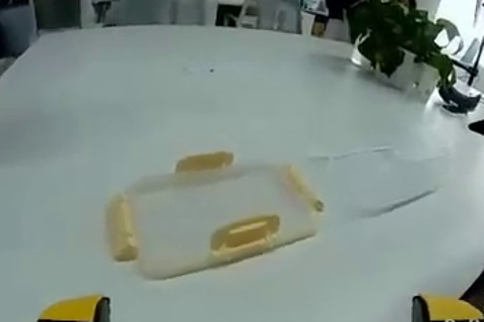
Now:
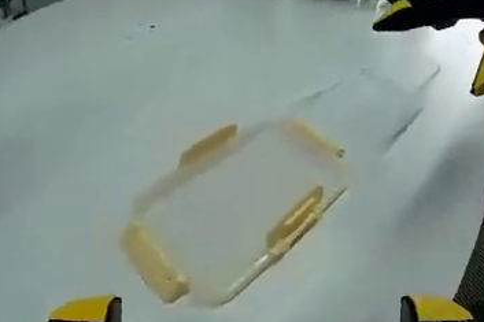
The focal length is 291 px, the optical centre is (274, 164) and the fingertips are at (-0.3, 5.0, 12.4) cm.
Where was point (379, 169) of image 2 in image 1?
[351, 229]
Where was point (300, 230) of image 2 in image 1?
[250, 250]
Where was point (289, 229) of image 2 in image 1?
[235, 240]
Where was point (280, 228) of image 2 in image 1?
[224, 233]
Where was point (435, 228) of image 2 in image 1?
[383, 293]
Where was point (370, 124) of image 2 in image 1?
[363, 193]
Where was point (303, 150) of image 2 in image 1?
[286, 192]
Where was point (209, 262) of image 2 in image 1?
[160, 243]
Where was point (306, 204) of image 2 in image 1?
[255, 225]
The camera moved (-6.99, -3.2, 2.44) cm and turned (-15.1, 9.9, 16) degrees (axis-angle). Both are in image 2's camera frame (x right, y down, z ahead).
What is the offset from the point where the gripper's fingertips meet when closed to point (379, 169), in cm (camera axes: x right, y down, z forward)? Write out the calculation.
In image 1: (351, 229)
Lens distortion: small
Corrected for the turn = (351, 229) rotated by (15.1, -9.9, -16) degrees = (302, 136)
Disparity in x = 302 − 379 = -77 px
Pixels from centre = 302 − 274 = 28 px
Depth = (focal length × move right − pixels from centre × move ahead) ÷ disparity = (291 × (-6.99) − 28 × 2.44) ÷ (-77) = (-2034.09 − 68.32) ÷ (-77) = -2102.41 ÷ (-77) = 27.3 cm
Right of the camera ≈ 10.3 cm
Down from the camera ≈ 0.4 cm
Offset = (right, down, depth) − fingertips = (10.3, 0.4, 27.3) − (-0.3, 5.0, 12.4) = (10.6, -4.6, 14.9) cm
Would closing now pinch that exact spot? no
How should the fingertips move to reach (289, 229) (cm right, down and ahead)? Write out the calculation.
In image 1: (235, 240)
Lens distortion: small
Corrected for the turn = (235, 240) rotated by (15.1, -9.9, -16) degrees = (197, 178)
Disparity in x = 197 − 289 = -92 px
Pixels from centre = 197 − 274 = -77 px
Depth = (focal length × move right − pixels from centre × move ahead) ÷ disparity = (291 × (-6.99) − (-77) × 2.44) ÷ (-92) = (-2034.09 − (-187.88)) ÷ (-92) = -1846.21 ÷ (-92) = 20.1 cm
Right of the camera = (x − centre x) × depth ÷ focal length = (289 − 274) × 20.1 ÷ 291 = 1.0 cm
Down from the camera = (y − centre y) × depth ÷ focal length = (229 − 164) × 20.1 ÷ 291 = 4.5 cm
Offset = (right, down, depth) − fingertips = (1.0, 4.5, 20.1) − (-0.3, 5.0, 12.4) = (1.3, -0.5, 7.7) cm
Would closing now pinch that exact spot? no
